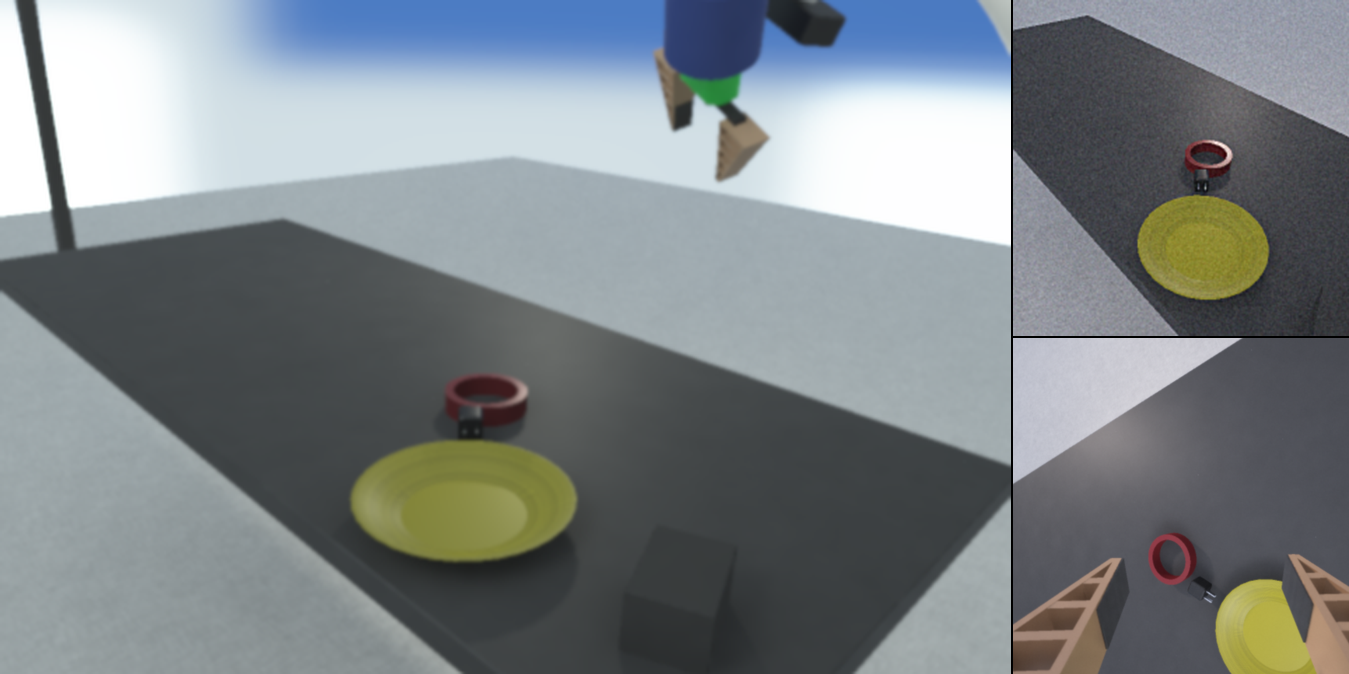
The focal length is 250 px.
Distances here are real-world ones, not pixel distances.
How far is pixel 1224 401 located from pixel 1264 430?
9.4 cm

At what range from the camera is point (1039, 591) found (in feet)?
2.476

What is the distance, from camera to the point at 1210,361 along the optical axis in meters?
0.451

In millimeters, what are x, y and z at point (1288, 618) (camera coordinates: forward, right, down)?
(390, 173, 182)

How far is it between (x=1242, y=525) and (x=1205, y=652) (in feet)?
0.840

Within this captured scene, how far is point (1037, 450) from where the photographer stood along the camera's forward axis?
1795 mm

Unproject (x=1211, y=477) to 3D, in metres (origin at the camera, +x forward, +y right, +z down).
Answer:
(0.459, 0.057, -0.052)

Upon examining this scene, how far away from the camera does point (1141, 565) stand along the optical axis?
55.7 centimetres

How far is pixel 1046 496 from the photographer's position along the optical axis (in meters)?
0.722

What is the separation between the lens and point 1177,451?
496 millimetres

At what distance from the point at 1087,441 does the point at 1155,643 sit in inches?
18.88

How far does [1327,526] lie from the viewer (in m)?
0.357

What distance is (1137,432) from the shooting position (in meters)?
0.547

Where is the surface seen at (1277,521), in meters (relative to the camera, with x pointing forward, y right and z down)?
(0.398, 0.158, 0.025)

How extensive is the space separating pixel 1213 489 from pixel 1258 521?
102 mm

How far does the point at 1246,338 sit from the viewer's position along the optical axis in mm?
414
